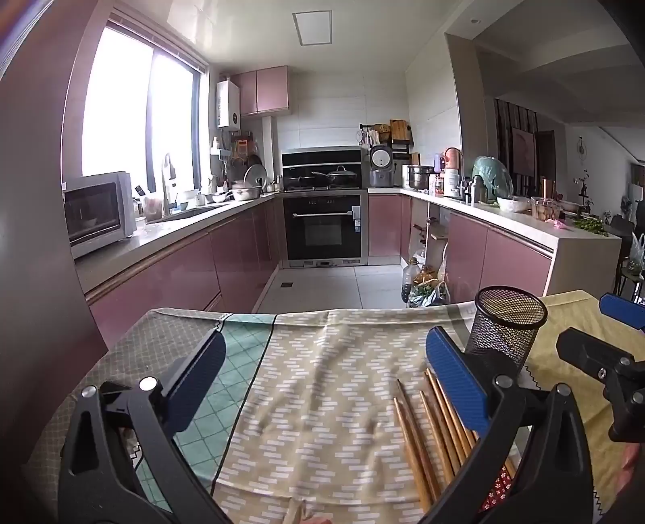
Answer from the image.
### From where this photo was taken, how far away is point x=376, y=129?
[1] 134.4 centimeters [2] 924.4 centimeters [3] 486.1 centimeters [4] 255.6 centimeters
[4] 255.6 centimeters

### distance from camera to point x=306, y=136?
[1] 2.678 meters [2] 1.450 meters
[1] 2.678 meters

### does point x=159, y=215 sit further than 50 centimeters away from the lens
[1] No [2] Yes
[2] Yes

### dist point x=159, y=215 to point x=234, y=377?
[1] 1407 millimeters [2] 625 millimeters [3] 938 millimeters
[1] 1407 millimeters

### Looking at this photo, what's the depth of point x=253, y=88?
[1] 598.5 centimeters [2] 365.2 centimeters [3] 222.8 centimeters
[3] 222.8 centimeters

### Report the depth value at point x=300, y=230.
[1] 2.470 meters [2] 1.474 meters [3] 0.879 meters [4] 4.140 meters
[1] 2.470 meters

